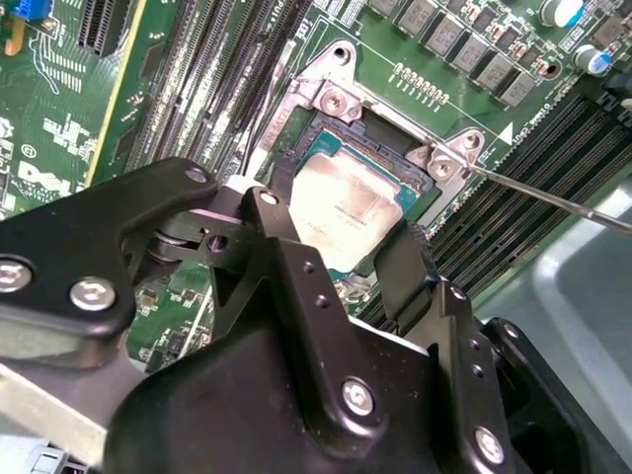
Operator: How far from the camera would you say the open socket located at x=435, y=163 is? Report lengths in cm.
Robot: The depth is 13.9 centimetres.
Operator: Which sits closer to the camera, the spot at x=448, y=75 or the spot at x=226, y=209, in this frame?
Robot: The closer one is the spot at x=226, y=209.
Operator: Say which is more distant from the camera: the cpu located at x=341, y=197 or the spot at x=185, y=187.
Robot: I'd go with the cpu located at x=341, y=197.
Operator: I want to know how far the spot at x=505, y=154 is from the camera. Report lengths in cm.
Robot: 14.4 centimetres.
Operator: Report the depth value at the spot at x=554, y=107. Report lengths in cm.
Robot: That's 13.3 centimetres.
